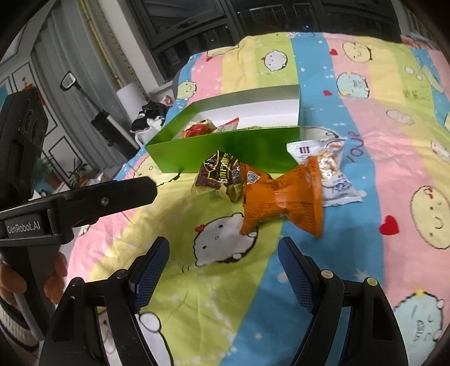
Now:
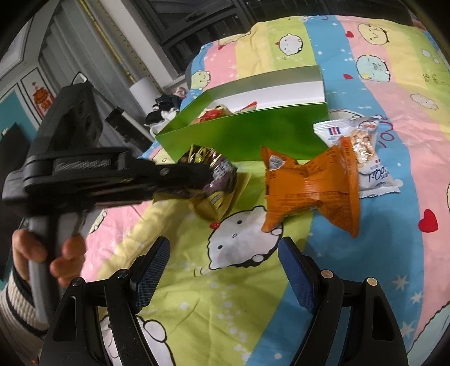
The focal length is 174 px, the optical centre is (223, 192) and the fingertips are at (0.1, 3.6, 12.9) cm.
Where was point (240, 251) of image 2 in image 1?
[221, 250]
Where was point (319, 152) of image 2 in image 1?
[290, 168]
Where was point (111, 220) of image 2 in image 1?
[100, 224]
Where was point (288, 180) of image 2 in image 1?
[262, 192]
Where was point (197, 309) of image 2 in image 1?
[187, 300]
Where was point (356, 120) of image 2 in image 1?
[324, 141]
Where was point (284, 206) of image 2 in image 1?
[258, 212]
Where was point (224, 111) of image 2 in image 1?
[208, 125]
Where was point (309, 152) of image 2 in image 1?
[282, 167]
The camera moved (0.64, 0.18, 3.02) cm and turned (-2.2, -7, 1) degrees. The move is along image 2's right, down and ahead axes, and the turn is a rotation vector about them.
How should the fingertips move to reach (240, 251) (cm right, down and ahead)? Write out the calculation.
Match in image 1: (221, 250)
Lens distortion: small
Corrected for the turn = (221, 250) rotated by (2.2, 7, -1) degrees = (243, 243)
Disparity in y = 243 − 251 = -8 px, too small to triangulate
Depth by eye ≈ 15.2 cm
Right of the camera ≈ 1.5 cm
Down from the camera ≈ 5.4 cm
Offset = (right, down, depth) − fingertips = (1.5, 5.4, 15.2) − (0.1, 3.6, 12.9) = (1.4, 1.8, 2.3) cm
Is that point where the fingertips would close? no
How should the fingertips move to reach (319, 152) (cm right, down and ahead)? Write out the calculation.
Match in image 1: (290, 168)
Lens distortion: too large to triangulate
Depth by eye ≈ 16.8 cm
Right of the camera ≈ 10.6 cm
Down from the camera ≈ -4.5 cm
Offset = (right, down, depth) − fingertips = (10.6, -4.5, 16.8) − (0.1, 3.6, 12.9) = (10.5, -8.1, 3.9) cm
Is that point where the fingertips would close? no
